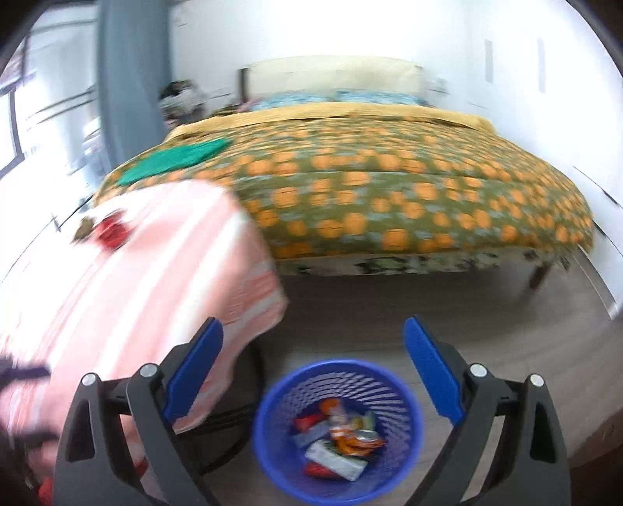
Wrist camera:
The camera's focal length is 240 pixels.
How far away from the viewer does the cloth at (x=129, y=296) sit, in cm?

22.0

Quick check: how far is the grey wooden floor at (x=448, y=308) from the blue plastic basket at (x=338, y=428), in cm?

55.2

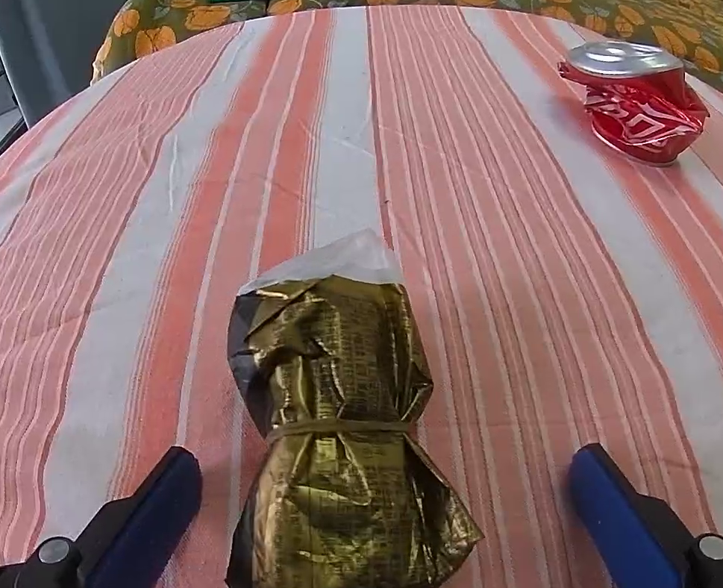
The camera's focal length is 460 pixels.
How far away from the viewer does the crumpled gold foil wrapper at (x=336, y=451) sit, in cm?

8.4

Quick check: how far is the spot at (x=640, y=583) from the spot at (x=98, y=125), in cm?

33.1

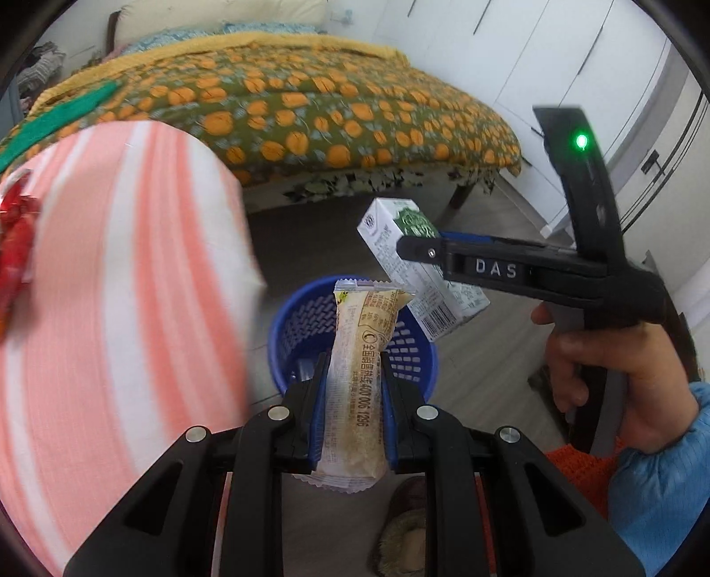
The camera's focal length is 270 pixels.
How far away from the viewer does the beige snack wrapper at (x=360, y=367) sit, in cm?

10.2

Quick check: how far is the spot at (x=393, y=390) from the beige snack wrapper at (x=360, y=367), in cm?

1.6

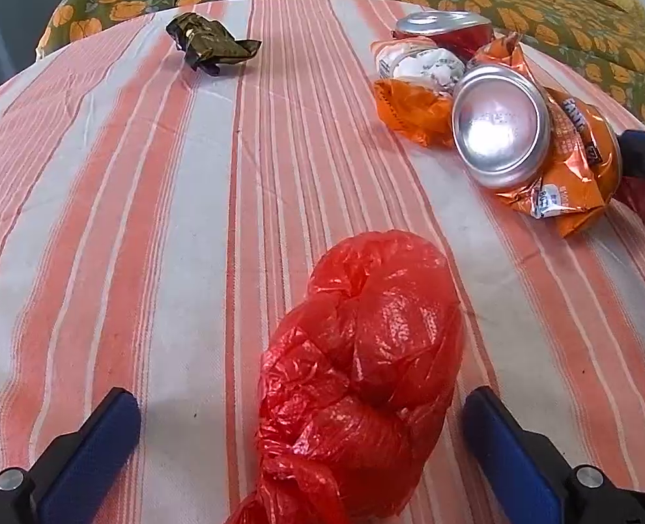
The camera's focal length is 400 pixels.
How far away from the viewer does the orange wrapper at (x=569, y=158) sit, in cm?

14.5

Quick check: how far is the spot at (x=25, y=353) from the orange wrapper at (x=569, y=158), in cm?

23.0

